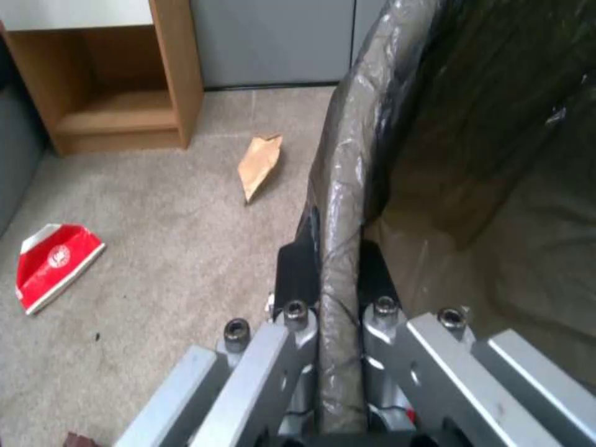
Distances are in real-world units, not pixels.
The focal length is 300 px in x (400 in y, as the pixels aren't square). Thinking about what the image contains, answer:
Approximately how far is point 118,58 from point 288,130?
0.672 m

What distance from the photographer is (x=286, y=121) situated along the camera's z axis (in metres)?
1.040

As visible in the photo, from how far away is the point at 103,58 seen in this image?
1.100m

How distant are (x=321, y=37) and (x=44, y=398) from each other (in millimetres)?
1061

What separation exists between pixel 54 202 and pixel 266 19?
76.9 cm

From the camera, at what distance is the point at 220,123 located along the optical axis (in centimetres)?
103.6

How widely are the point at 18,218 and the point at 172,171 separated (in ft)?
1.221

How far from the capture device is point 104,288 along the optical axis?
2.072 ft

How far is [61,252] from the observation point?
665 millimetres

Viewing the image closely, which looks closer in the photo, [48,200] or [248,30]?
[48,200]

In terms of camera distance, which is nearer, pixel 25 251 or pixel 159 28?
pixel 25 251

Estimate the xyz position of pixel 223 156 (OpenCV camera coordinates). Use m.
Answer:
(-0.223, -0.160, 0.920)

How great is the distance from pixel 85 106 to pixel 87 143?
0.421 ft

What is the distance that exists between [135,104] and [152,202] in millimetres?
368

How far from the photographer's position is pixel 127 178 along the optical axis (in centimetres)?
85.6

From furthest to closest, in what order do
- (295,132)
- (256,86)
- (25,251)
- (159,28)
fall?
1. (256,86)
2. (295,132)
3. (159,28)
4. (25,251)

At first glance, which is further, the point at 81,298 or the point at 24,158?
the point at 24,158

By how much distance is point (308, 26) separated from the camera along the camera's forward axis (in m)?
1.072

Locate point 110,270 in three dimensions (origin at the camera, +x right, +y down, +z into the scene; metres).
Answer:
(-0.405, 0.070, 0.661)

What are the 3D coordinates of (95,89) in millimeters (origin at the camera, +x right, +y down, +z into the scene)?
(-721, -372, 1081)

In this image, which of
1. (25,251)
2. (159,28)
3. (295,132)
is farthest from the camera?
(295,132)

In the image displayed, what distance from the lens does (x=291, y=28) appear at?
1.078m

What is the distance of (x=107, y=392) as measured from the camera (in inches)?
20.16
